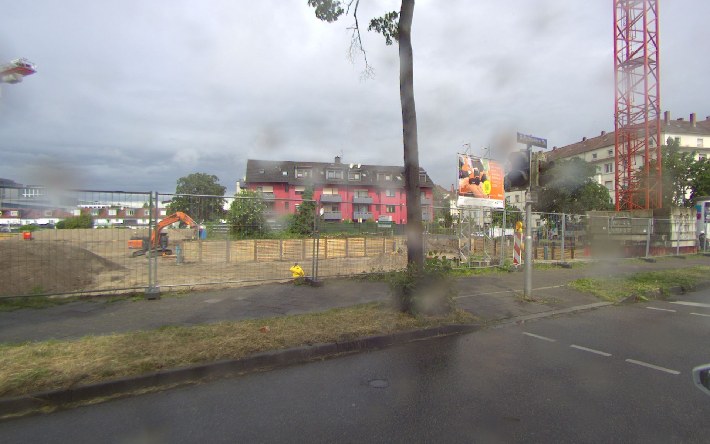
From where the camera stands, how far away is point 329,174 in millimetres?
69175

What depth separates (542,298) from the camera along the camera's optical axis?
305 inches

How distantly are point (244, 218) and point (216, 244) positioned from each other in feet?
15.9

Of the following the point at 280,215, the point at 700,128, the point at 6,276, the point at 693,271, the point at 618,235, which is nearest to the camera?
the point at 693,271

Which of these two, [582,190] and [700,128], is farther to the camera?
[700,128]

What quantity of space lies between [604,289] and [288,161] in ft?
203

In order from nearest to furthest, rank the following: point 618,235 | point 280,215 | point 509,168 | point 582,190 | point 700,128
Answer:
point 509,168, point 618,235, point 582,190, point 280,215, point 700,128

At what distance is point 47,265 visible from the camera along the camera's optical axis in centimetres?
2437

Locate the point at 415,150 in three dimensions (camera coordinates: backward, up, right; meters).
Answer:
(-6.33, 1.23, 1.00)

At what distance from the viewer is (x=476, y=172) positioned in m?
15.2

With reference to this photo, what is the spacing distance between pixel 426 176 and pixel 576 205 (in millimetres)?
30902

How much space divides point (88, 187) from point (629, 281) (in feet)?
40.1

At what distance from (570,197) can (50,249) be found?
52.6m

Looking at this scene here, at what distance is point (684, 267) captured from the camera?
41.8 ft

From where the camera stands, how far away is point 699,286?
395 inches

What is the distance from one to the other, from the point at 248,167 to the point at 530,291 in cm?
5920

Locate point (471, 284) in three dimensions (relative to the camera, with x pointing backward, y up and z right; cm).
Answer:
(-898, -141, 281)

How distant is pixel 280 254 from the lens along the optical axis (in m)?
43.8

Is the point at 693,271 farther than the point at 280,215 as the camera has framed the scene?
No

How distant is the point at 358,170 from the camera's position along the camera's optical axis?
6554cm

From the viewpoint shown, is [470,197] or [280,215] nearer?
[470,197]

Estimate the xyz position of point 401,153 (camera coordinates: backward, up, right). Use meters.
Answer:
(-6.27, 1.17, 0.76)

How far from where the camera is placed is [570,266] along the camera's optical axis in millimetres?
13028
